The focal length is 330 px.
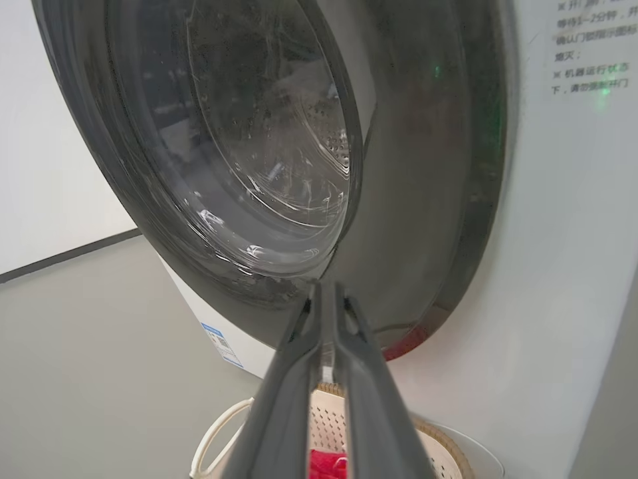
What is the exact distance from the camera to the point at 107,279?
118.8cm

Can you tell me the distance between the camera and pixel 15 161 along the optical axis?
122.1 cm

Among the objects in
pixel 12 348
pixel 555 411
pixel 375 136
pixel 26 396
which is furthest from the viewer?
pixel 12 348

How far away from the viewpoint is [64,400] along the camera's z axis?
0.71 metres

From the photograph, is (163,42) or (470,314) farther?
(163,42)

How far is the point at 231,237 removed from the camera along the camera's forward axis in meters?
0.39

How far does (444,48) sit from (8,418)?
3.486 feet

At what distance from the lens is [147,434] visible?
1.919 ft

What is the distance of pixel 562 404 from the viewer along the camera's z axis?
0.22 meters

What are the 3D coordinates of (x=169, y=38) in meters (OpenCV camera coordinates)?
(-0.143, -0.191, 0.307)

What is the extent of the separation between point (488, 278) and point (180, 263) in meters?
0.34

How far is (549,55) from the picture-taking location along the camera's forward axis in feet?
0.45

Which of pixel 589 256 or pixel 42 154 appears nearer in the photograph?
pixel 589 256

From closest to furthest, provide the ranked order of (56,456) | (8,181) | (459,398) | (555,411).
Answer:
1. (555,411)
2. (459,398)
3. (56,456)
4. (8,181)

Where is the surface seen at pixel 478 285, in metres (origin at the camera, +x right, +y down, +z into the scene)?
(0.105, 0.030, 0.219)

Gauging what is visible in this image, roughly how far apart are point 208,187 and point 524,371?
362 mm

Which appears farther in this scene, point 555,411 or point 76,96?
point 76,96

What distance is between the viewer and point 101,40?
295 mm

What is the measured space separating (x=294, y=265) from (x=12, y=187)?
4.933 ft

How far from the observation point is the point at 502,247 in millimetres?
194

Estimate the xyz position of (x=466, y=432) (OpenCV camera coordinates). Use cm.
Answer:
(13.9, 18.2, 30.9)

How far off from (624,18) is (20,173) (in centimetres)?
172.3

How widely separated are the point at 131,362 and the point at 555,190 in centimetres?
87.9
